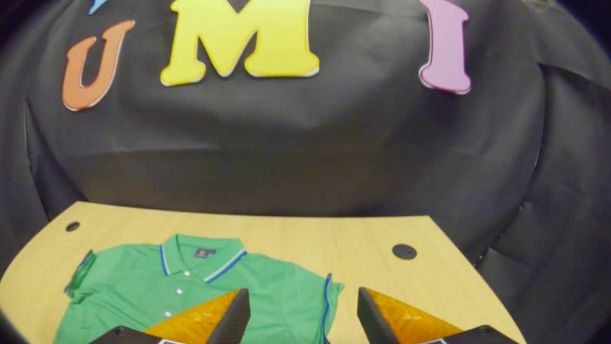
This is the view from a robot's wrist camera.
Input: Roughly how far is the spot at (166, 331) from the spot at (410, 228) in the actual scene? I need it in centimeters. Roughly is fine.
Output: approx. 55 cm
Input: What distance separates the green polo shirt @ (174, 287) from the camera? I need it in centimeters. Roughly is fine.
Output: approx. 28 cm
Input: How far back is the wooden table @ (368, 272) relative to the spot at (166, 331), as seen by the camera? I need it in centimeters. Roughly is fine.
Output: approx. 29 cm
